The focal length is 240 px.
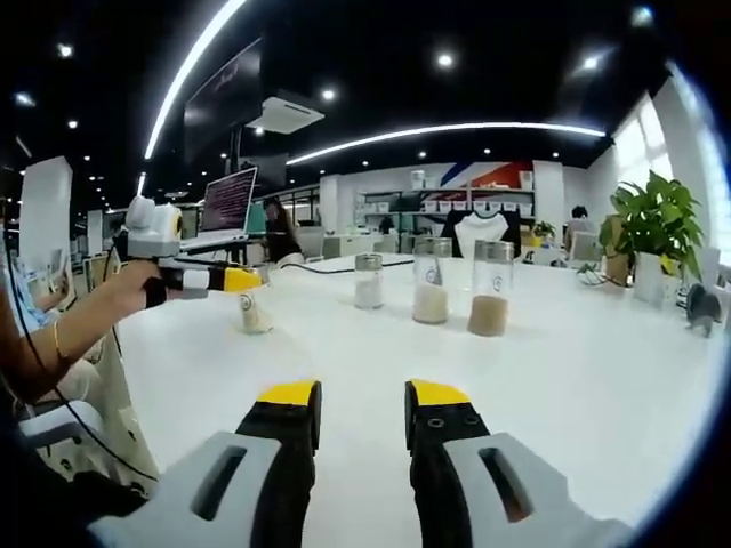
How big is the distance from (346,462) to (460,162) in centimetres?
571.4

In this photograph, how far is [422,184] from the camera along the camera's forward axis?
5.099 meters

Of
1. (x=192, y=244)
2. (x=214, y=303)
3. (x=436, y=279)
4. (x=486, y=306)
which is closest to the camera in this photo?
(x=486, y=306)

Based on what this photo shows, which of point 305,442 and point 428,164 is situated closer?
point 305,442

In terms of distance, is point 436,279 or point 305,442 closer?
point 305,442

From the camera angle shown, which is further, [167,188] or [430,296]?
[167,188]

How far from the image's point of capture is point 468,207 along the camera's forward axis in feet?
15.056

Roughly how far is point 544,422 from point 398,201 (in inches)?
164.63

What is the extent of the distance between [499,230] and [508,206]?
3993 millimetres

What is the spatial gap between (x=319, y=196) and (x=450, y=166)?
10.679ft

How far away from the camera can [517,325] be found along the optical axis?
0.988 ft

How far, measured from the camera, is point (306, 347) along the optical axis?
268mm

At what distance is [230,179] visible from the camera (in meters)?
0.776

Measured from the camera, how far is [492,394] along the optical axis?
0.168m

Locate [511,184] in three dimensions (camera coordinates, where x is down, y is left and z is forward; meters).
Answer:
(-1.877, -3.095, 4.128)

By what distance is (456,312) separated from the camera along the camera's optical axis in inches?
14.82

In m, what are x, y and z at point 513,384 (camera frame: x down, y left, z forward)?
(0.103, -0.139, 0.175)

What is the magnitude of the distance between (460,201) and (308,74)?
3891 millimetres

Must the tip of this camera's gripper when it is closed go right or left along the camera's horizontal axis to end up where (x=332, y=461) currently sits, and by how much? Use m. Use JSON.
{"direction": "left", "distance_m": 0.030}

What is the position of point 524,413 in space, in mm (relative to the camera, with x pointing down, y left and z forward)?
(111, -127, 134)

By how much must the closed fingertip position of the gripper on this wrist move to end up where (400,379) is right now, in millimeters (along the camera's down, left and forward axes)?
(43, -23, 79)

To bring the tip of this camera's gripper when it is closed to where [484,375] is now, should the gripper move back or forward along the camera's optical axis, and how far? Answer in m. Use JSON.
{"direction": "forward", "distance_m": 0.071}

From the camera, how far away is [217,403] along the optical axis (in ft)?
0.504

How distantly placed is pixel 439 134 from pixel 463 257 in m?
4.212

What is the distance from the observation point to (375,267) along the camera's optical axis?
389mm

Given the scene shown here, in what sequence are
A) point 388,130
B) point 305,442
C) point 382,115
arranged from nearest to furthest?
point 305,442
point 382,115
point 388,130

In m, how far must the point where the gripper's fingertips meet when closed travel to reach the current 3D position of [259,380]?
0.136
